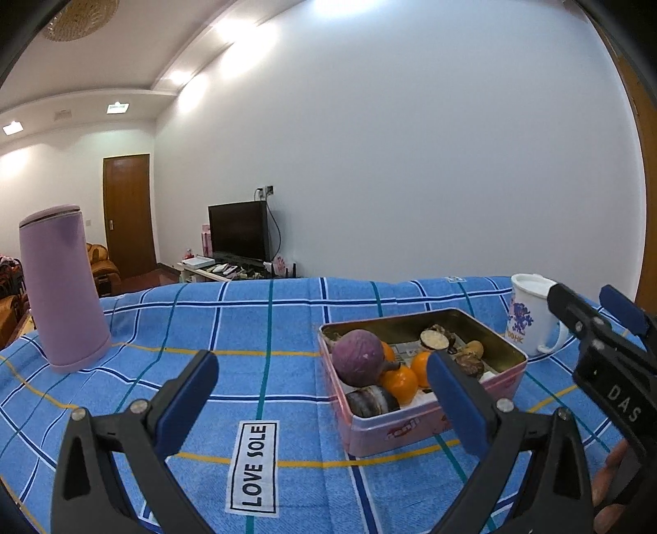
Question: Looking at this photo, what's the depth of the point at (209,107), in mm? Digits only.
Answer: 2062

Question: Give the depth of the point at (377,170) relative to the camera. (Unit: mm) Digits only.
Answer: 1282

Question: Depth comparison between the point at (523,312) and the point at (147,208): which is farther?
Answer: point at (147,208)

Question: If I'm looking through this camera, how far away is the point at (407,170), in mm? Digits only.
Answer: 1182

